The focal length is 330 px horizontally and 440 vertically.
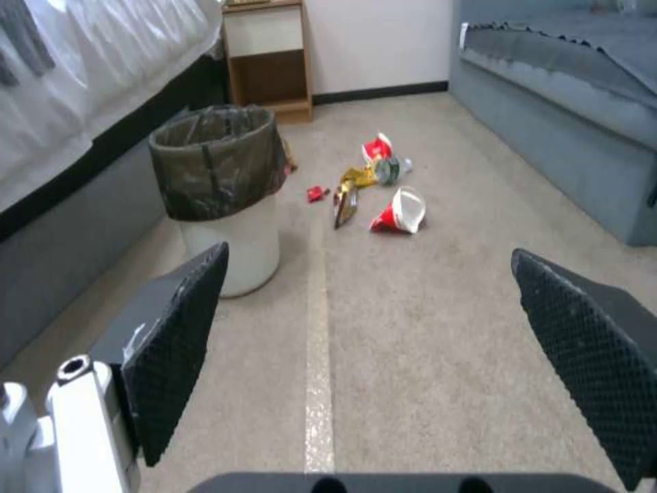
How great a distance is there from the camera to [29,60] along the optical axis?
0.556 meters

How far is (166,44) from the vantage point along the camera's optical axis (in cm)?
103.3

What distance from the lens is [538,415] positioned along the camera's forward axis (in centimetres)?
46.0

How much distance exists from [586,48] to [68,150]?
1.151 meters

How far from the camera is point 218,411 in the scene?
513 millimetres

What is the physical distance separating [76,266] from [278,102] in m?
1.253

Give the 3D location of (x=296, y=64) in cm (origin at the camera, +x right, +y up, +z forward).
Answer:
(-16.9, 75.3, 181.8)

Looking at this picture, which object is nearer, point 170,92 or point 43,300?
point 43,300

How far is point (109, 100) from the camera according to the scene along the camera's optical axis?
77.1 centimetres

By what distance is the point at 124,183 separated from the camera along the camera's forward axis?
2.926 feet

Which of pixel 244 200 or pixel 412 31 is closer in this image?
pixel 244 200

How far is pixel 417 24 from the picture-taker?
1840mm

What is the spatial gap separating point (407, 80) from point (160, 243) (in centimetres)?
156.9

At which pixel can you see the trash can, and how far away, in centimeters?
(222, 195), 61.2 centimeters

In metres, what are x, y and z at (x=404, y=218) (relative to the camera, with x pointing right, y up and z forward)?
(0.187, 0.057, 0.819)

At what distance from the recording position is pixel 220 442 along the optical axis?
47.4cm

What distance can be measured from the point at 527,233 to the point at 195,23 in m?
1.243

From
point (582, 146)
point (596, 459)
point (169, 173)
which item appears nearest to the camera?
point (596, 459)
